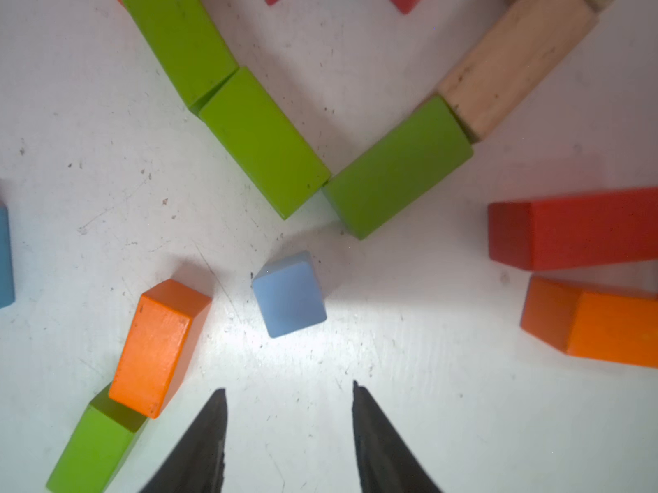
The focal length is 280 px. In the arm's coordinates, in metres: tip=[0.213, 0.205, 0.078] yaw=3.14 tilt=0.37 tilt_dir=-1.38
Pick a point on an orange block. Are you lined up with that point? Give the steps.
Orange block: at (172, 309)
Where the gripper would land: (305, 323)
Error right in the picture ≈ -0.066 m
Error up in the picture ≈ 0.017 m
Picture right, in the arm's axes = (cos(yaw), sin(yaw)) = (cos(3.14), sin(3.14)) = (-1.000, 0.002)
Picture up, in the arm's axes = (-sin(yaw), cos(yaw)) = (-0.002, -1.000)
Move = error right × picture right + error up × picture up = -0.066 × (-1.000, 0.002) + 0.017 × (-0.002, -1.000) = (0.066, -0.017) m
Target = tip + move = (0.213, 0.205) + (0.066, -0.017) = (0.279, 0.188) m
Length of the move = √(0.066² + (-0.017)²) = 0.068 m
Lined up (within 0.02 m)? 0.068 ≥ 0.02, so no
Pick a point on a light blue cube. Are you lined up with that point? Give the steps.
Light blue cube: at (288, 293)
Where the gripper would land: (305, 323)
Error right in the picture ≈ -0.008 m
Error up in the picture ≈ 0.025 m
Picture right, in the arm's axes = (cos(yaw), sin(yaw)) = (cos(3.14), sin(3.14)) = (-1.000, 0.002)
Picture up, in the arm's axes = (-sin(yaw), cos(yaw)) = (-0.002, -1.000)
Move = error right × picture right + error up × picture up = -0.008 × (-1.000, 0.002) + 0.025 × (-0.002, -1.000) = (0.008, -0.025) m
Target = tip + move = (0.213, 0.205) + (0.008, -0.025) = (0.221, 0.180) m
Length of the move = √(0.008² + (-0.025)²) = 0.026 m
Lined up (within 0.02 m)? 0.026 ≥ 0.02, so no
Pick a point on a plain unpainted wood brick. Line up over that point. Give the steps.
Plain unpainted wood brick: at (540, 28)
Where the gripper would land: (305, 323)
Error right in the picture ≈ 0.098 m
Error up in the picture ≈ 0.132 m
Picture right, in the arm's axes = (cos(yaw), sin(yaw)) = (cos(3.14), sin(3.14)) = (-1.000, 0.002)
Picture up, in the arm's axes = (-sin(yaw), cos(yaw)) = (-0.002, -1.000)
Move = error right × picture right + error up × picture up = 0.098 × (-1.000, 0.002) + 0.132 × (-0.002, -1.000) = (-0.098, -0.132) m
Target = tip + move = (0.213, 0.205) + (-0.098, -0.132) = (0.115, 0.073) m
Length of the move = √((-0.098)² + (-0.132)²) = 0.164 m
Already lined up (within 0.02 m)? 0.164 ≥ 0.02, so no
